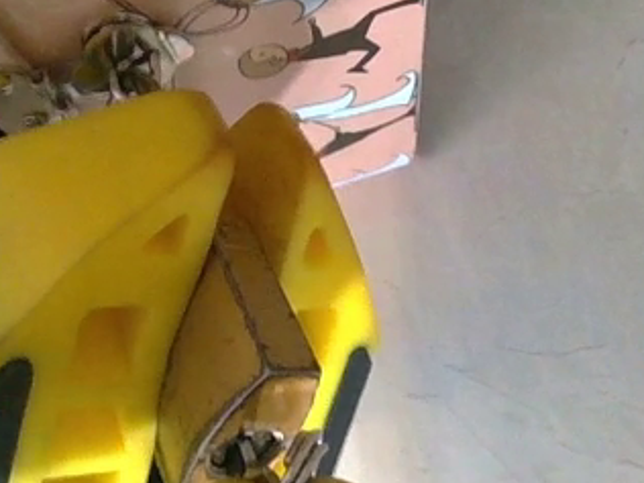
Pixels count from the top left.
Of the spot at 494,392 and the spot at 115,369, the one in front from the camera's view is the spot at 115,369.
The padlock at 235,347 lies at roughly 0.092 metres from the camera.
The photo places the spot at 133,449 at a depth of 0.102 metres.
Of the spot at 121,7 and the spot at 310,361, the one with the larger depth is the spot at 121,7.
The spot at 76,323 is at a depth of 0.089 metres.
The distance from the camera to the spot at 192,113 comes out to 0.096 metres.
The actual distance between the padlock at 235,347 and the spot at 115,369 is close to 0.016 metres.
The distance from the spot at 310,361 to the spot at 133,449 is 0.029 metres.
